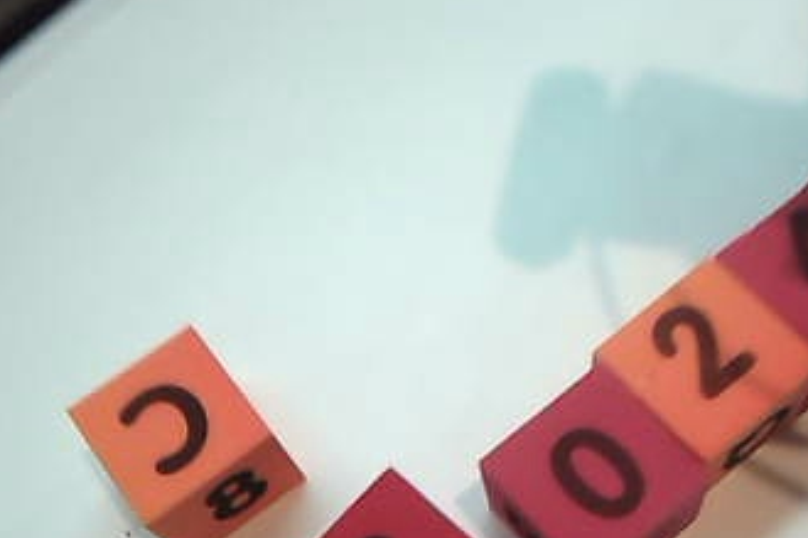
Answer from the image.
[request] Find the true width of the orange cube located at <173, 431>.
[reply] About 4.8 centimeters.
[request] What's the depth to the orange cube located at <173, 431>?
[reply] About 36.0 centimeters from the camera.
